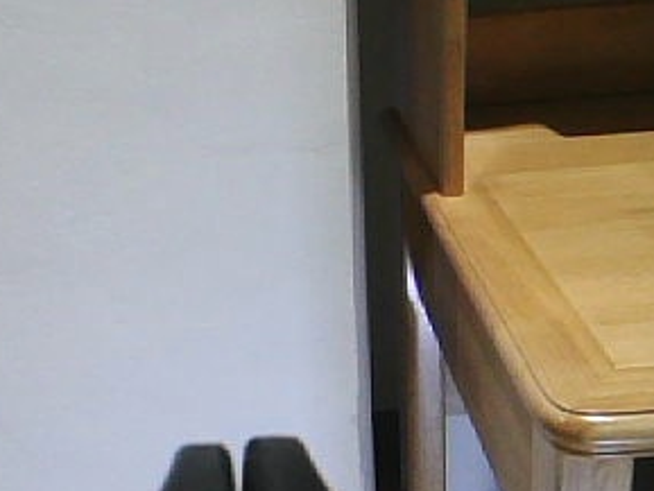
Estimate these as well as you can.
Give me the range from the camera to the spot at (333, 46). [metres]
0.752 metres.
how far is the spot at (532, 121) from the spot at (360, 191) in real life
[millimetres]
223 millimetres.
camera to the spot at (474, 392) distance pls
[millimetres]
714 millimetres.
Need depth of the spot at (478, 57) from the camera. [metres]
0.996 metres.
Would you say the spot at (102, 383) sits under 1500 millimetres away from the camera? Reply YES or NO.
YES.
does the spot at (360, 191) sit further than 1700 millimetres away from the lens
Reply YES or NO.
NO.
